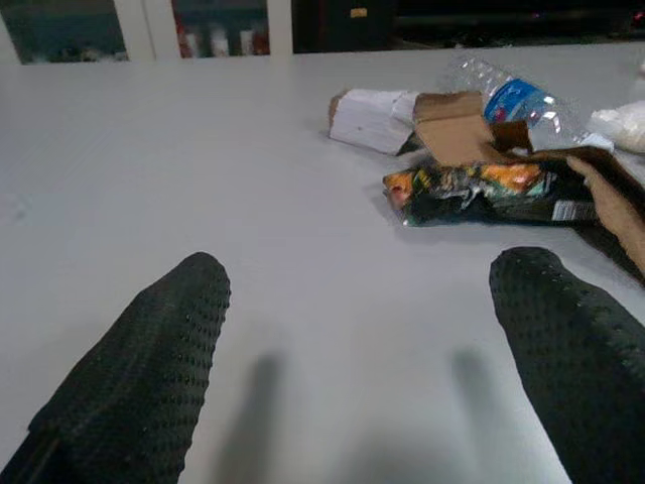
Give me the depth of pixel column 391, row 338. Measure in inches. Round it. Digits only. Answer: 7
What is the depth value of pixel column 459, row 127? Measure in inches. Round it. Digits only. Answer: 12
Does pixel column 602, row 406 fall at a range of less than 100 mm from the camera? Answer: yes
